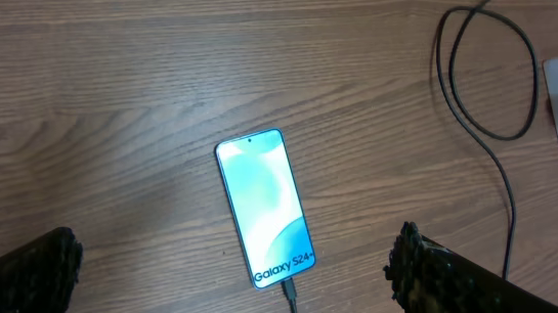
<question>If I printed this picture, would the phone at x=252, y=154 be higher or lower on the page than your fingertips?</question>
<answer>higher</answer>
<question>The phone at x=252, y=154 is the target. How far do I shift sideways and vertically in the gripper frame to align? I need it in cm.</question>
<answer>right by 1.3 and down by 10.7</answer>
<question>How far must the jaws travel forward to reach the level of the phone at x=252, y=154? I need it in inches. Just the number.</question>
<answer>9.2</answer>
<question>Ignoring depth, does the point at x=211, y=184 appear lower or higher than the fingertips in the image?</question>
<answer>higher</answer>
